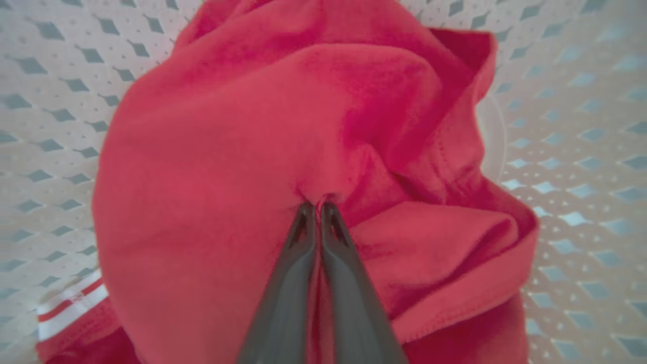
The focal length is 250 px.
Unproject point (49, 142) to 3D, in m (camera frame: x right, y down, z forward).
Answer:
(-0.105, -0.013, 0.089)

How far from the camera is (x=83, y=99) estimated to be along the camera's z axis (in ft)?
0.30

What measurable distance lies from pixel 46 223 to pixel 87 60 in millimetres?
71

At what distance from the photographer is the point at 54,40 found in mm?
77

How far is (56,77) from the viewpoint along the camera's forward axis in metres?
0.08

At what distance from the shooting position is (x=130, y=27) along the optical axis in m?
0.09

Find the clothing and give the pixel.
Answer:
(227, 151)

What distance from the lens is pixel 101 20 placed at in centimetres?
8.6

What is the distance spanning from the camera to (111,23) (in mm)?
88

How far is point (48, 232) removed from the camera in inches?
4.00

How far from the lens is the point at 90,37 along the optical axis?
3.34 inches

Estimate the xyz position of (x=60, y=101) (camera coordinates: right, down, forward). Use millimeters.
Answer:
(-97, -28, 87)
